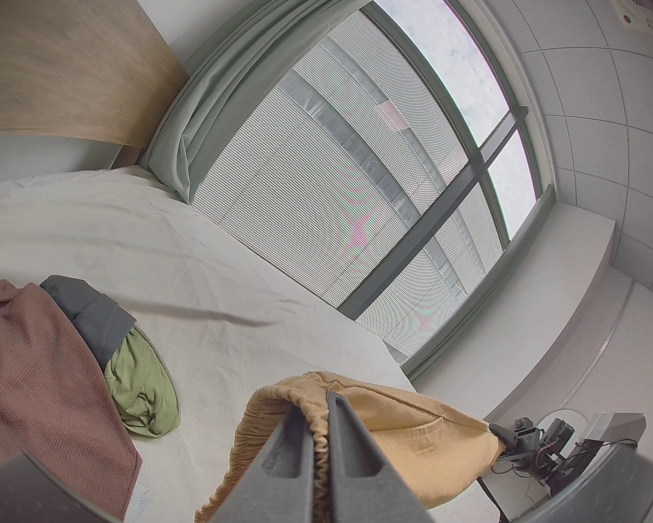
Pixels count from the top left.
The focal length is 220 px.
[request] what depth is pixel (125, 337) at
Use a full sentence.
[reply] The range from the camera to pixel (125, 337) is 0.7 feet.
[request] From where this photo was taken, how far away is pixel (431, 379)? Use a full sentence.
[reply] Pixel (431, 379) has a depth from the camera of 5.9 feet.
[request] Can you tell how far pixel (445, 265) is from the camera? Use a full sentence.
[reply] Pixel (445, 265) sits 5.6 feet from the camera.
[request] Pixel (469, 272) or pixel (442, 152): which one is nearer the camera? Use a full sentence.
[reply] Between pixel (469, 272) and pixel (442, 152), the one more in the foreground is pixel (442, 152).
[request] camera to pixel (451, 397) distance pls
Use a full sentence.
[reply] The depth of pixel (451, 397) is 5.2 feet.
